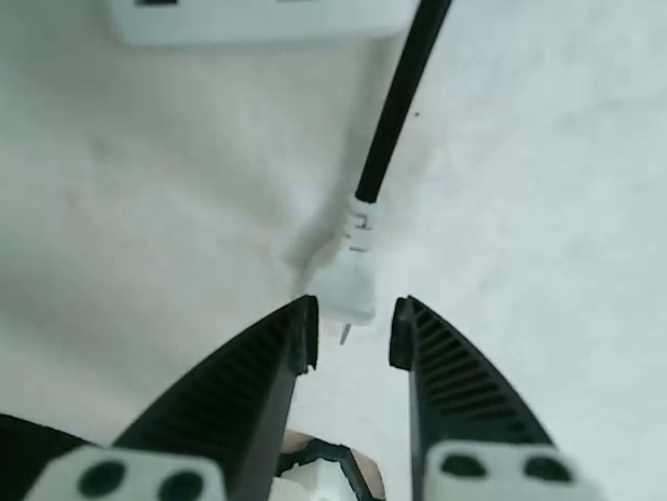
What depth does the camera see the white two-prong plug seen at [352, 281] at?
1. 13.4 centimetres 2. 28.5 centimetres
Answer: 1. 13.4 centimetres
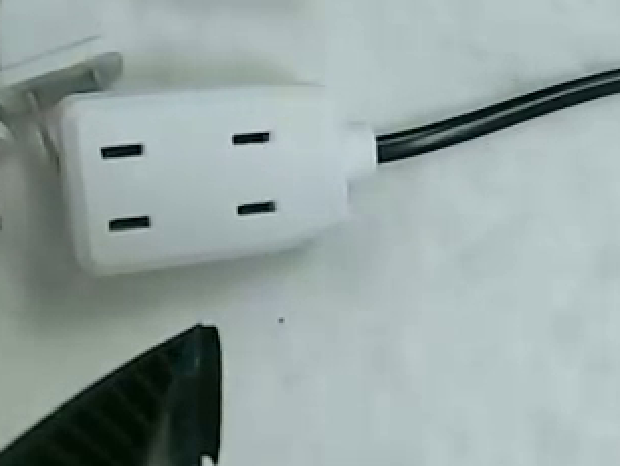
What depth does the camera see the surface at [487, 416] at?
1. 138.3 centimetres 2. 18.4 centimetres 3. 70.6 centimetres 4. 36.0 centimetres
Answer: 2. 18.4 centimetres
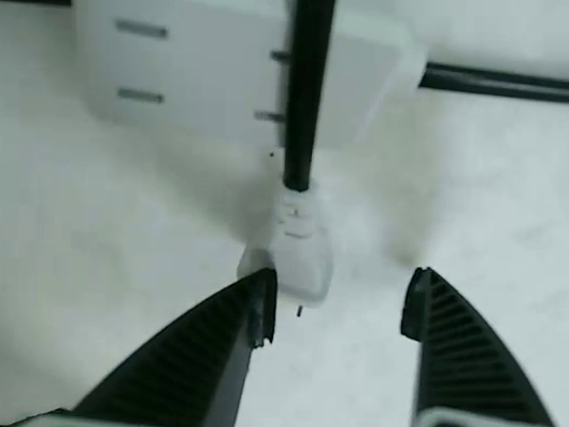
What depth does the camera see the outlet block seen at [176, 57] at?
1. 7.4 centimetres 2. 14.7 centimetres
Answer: 1. 7.4 centimetres
